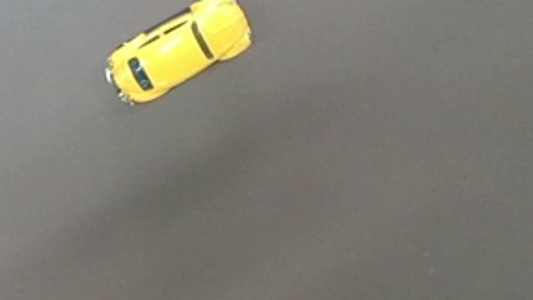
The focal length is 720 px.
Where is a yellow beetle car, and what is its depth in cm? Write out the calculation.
Location: (205, 34)
Endpoints: (110, 85), (243, 14)
Apparent size = √((243 - 110)² + (85 - 14)²) = 151 px
True size ≈ 11.1 cm
Distance from the camera = focal length · true size / apparent size = 720 · 11.1 / 151 = 52.9 cm
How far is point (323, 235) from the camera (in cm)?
58.1
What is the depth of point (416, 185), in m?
0.58
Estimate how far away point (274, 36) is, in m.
0.55
